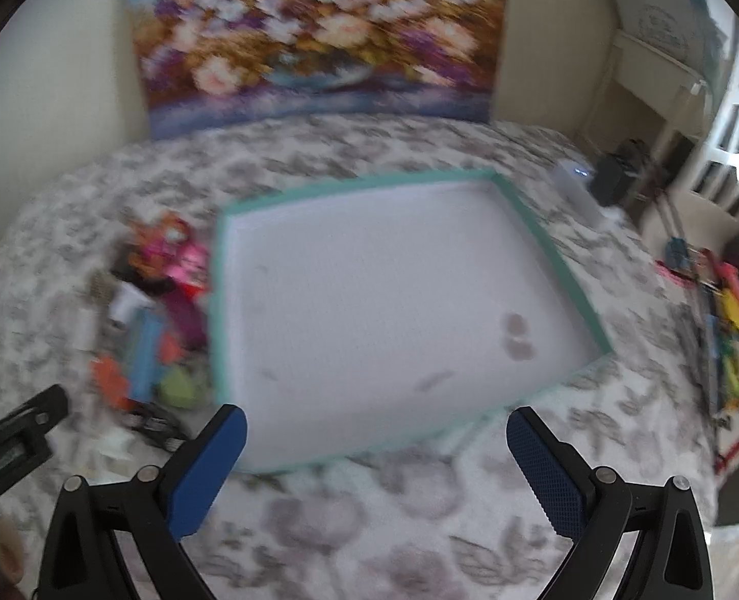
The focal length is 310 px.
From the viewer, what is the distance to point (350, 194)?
301 millimetres

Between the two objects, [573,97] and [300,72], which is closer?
[300,72]

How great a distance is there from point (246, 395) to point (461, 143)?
42.0 centimetres

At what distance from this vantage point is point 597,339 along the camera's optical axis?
21.8 centimetres

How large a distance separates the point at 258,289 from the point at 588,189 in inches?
16.27

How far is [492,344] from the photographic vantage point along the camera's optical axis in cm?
23.5

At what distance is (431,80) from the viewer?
39.8 cm

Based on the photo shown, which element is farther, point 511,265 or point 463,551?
point 511,265

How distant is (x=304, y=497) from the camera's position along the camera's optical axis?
17.5cm

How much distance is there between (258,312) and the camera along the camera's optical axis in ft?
0.807

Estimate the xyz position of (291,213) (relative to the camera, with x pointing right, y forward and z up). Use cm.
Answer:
(-7.7, 29.7, 8.7)

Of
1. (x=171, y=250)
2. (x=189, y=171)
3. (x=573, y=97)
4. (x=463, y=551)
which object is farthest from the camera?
(x=573, y=97)

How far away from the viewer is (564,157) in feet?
1.378

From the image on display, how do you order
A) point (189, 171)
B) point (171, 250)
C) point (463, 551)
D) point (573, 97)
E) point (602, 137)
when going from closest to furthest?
point (463, 551) < point (171, 250) < point (189, 171) < point (573, 97) < point (602, 137)

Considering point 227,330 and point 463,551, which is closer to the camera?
point 463,551

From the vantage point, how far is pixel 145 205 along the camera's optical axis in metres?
0.330

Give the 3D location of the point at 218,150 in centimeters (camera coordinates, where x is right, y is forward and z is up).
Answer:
(-22.4, 39.0, 22.6)

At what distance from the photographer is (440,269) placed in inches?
10.71

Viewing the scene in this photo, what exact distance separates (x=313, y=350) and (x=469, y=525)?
171 millimetres

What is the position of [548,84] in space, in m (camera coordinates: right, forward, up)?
(0.346, 0.431, 0.428)

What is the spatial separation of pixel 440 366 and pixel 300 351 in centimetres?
10.5

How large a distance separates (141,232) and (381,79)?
395mm

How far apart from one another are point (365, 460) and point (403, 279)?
0.149 metres
